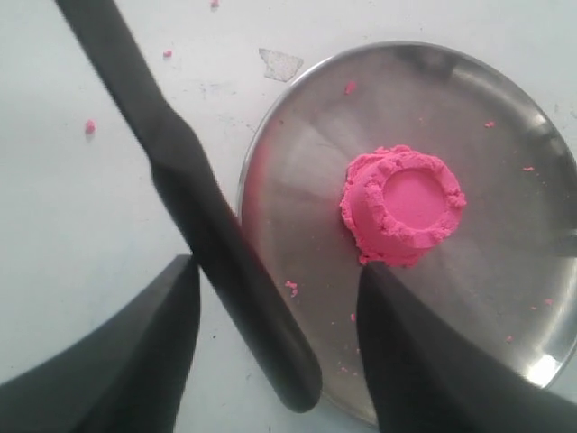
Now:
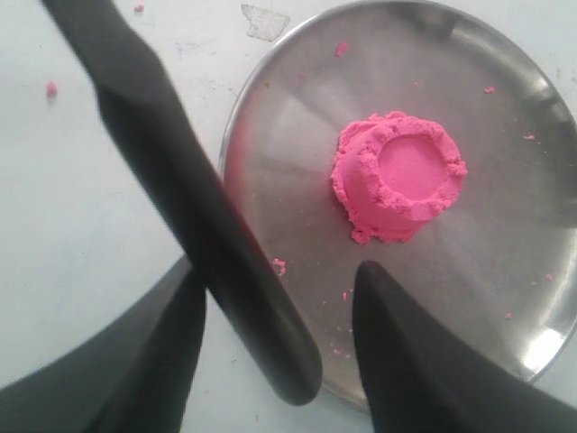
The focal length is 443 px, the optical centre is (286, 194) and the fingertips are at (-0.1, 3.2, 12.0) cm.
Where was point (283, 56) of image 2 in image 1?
[296, 95]
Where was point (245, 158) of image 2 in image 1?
[262, 187]
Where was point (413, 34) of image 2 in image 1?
[416, 74]
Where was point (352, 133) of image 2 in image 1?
[360, 165]
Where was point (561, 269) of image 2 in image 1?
[559, 296]
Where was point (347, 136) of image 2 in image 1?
[355, 168]
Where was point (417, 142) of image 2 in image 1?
[420, 175]
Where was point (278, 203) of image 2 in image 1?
[291, 229]
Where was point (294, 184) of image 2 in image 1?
[306, 211]
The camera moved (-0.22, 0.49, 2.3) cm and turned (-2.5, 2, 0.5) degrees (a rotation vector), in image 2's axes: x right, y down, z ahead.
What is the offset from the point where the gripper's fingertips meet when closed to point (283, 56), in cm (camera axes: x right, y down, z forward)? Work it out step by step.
Match in image 1: (296, 95)
Lens distortion: small
Corrected for the turn = (296, 95) rotated by (2.5, -2, -0.5) degrees = (280, 74)
Parallax in y = 74 - 56 = 18 px
Pixels from centre = 74 - 194 = -120 px
Depth = (focal length * move down - pixels from centre * move ahead) / parallax = (443 * 0.49 - (-120) * 2.3) / 18 = (217.07 - (-276)) / 18 = 493.07 / 18 = 27.4 cm
Right of the camera = (x - centre x) * depth / focal length = (283 - 286) * 27.4 / 443 = -0.2 cm
Down from the camera = (y - centre y) * depth / focal length = (56 - 194) * 27.4 / 443 = -8.5 cm
Offset = (right, down, depth) - fingertips = (-0.2, -8.5, 27.4) - (-0.1, 3.2, 12.0) = (-0.1, -11.7, 15.4) cm
Between the fingers? no
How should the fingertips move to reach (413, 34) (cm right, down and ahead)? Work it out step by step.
Match in image 1: (416, 74)
Lens distortion: small
Corrected for the turn = (416, 74) rotated by (2.5, -2, -0.5) degrees = (400, 53)
Parallax in y = 53 - 34 = 19 px
Pixels from centre = 53 - 194 = -141 px
Depth = (focal length * move down - pixels from centre * move ahead) / parallax = (443 * 0.49 - (-141) * 2.3) / 19 = (217.07 - (-324.3)) / 19 = 541.37 / 19 = 28.5 cm
Right of the camera: about 8.0 cm
Down from the camera: about -10.2 cm
Offset = (right, down, depth) - fingertips = (8.0, -10.2, 28.5) - (-0.1, 3.2, 12.0) = (8.1, -13.4, 16.5) cm
Between the fingers? no
